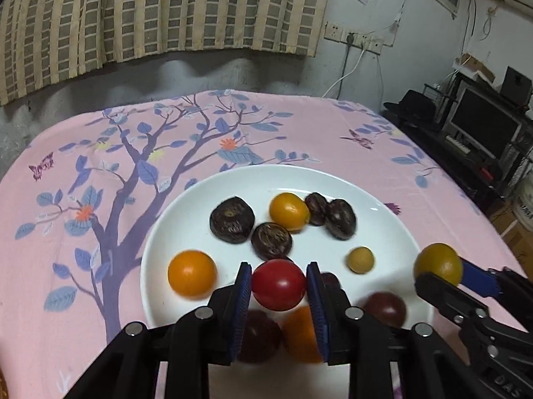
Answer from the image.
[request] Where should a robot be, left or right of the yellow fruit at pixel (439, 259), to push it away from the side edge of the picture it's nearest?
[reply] right
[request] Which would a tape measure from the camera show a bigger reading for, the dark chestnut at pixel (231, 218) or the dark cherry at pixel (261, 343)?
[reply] the dark chestnut
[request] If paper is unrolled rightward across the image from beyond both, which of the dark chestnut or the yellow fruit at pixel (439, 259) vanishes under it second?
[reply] the yellow fruit
